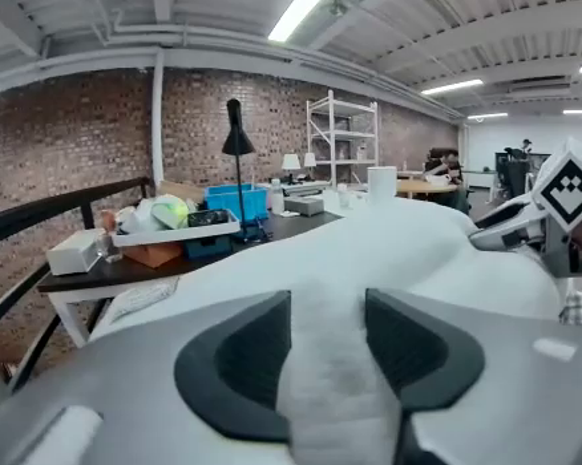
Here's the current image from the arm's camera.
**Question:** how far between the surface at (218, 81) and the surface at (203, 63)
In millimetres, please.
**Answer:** approx. 329 mm

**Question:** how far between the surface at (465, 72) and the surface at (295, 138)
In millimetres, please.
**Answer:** approx. 3951 mm

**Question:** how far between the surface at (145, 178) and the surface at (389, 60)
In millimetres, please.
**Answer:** approx. 4225 mm

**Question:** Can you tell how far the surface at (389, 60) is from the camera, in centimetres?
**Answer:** approx. 244.6 cm

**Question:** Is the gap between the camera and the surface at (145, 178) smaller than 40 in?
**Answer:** no

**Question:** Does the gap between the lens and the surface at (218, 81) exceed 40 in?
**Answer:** yes

